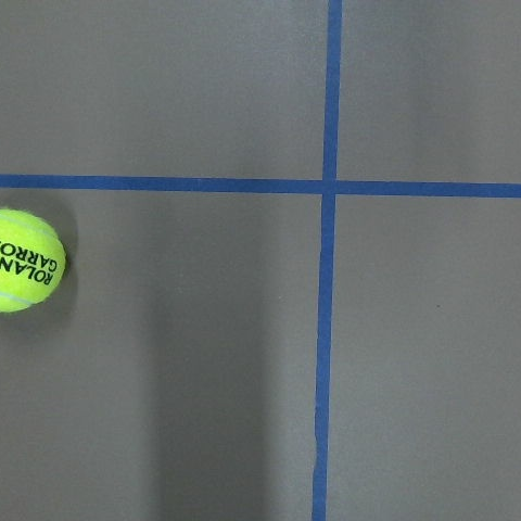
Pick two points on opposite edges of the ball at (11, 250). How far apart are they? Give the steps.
Real size ≈ 6.7 cm
Edges: (11, 210), (11, 310)
Size in the image = 310 − 210 = 100 px
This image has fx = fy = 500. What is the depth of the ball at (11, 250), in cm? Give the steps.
Distance = focal length × real size ÷ size in the image = 500 × 6.7 ÷ 100 = 33.5 cm
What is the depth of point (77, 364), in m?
0.376
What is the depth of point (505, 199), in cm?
36.2
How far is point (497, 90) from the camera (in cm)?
36.1
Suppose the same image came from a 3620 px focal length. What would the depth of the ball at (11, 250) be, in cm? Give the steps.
Distance = focal length × real size ÷ size in the image = 3620 × 6.7 ÷ 100 = 242.5 cm
